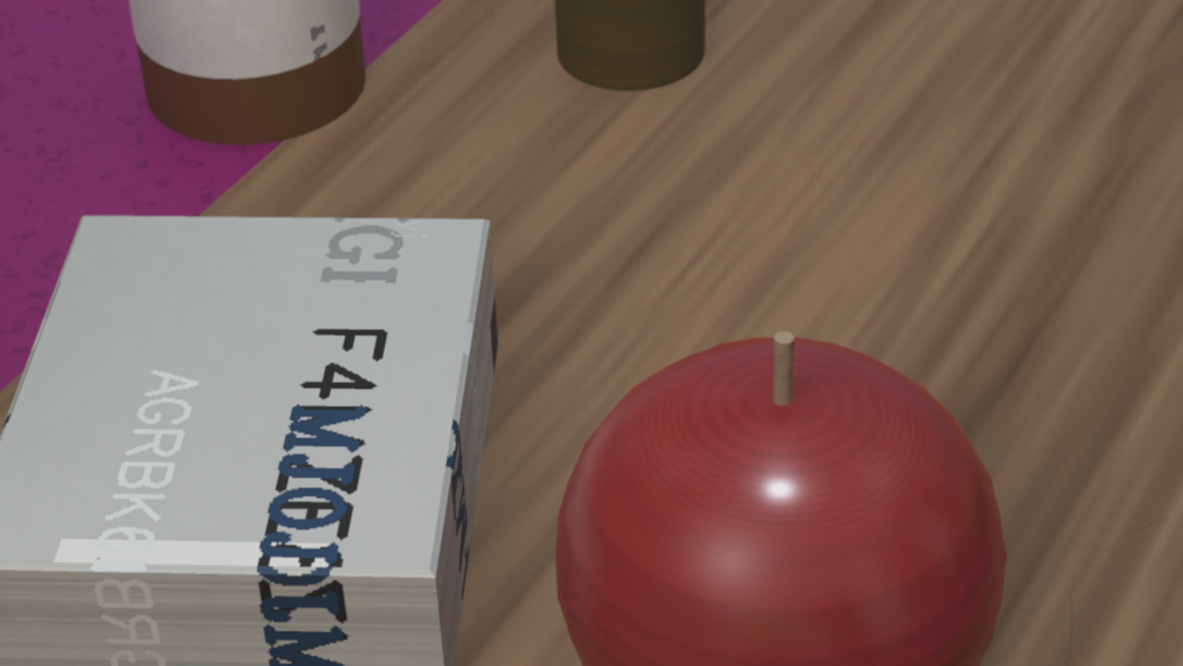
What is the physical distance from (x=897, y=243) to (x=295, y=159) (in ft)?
0.38

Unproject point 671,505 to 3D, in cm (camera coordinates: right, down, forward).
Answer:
(1.0, 2.2, 30.4)

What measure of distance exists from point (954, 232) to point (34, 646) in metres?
0.18

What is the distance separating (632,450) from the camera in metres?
0.31

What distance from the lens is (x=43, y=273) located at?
0.43m

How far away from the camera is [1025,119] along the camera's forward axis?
0.46m

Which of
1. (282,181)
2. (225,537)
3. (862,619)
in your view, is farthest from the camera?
(282,181)

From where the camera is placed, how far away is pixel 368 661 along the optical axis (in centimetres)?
34.0

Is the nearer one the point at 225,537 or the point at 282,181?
the point at 225,537

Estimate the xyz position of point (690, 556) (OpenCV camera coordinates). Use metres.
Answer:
(0.012, 0.028, 0.301)

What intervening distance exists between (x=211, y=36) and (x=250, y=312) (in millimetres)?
89

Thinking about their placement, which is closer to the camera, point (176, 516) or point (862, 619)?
point (862, 619)

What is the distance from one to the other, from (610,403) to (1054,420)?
7.2 centimetres

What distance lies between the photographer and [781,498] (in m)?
0.30

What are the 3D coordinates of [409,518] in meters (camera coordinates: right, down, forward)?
(-0.025, 0.026, 0.337)

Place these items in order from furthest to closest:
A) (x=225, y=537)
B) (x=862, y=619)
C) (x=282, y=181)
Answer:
(x=282, y=181) > (x=225, y=537) > (x=862, y=619)

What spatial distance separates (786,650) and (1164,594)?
0.281 ft

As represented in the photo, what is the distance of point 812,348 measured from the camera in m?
0.32

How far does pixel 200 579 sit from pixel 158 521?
1.2 centimetres

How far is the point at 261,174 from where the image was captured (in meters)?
0.45

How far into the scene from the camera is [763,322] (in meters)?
0.41

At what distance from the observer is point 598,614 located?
0.31 meters

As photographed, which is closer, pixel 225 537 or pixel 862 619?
pixel 862 619
